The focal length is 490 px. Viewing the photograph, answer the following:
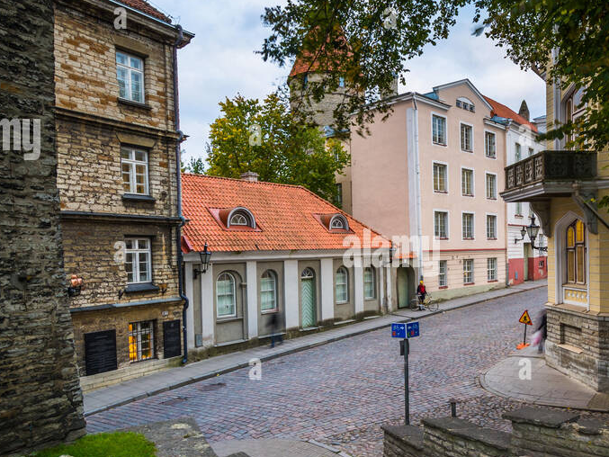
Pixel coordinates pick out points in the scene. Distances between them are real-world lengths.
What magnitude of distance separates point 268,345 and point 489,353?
9.34 metres

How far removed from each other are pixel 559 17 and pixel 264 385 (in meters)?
12.2

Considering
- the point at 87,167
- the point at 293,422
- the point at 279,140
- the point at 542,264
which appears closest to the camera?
the point at 293,422

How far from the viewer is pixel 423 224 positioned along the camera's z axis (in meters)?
28.8

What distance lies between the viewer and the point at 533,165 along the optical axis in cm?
1239

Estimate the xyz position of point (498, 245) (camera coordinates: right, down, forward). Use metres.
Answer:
(14.49, 1.23, 34.32)

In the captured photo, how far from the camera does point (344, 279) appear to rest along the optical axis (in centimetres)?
2530

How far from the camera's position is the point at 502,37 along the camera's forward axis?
11.1m

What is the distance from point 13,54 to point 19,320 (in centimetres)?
430

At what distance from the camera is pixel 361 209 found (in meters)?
31.9

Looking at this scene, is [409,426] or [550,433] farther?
[409,426]

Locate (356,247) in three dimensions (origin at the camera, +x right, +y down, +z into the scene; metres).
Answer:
(2.90, 1.11, 25.61)

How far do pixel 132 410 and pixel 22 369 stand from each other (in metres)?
5.55

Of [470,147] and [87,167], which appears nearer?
[87,167]

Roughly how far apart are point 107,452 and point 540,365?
39.0 feet

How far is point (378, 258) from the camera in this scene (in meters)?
26.8

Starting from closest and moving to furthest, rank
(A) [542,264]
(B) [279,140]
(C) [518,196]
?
(C) [518,196], (B) [279,140], (A) [542,264]

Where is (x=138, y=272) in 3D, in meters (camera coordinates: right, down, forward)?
(-5.46, 1.64, 17.93)

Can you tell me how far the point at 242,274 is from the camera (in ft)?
68.6

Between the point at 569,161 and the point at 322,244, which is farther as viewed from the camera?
the point at 322,244

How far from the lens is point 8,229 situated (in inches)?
349

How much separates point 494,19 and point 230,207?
14944mm

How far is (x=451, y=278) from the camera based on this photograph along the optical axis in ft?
101
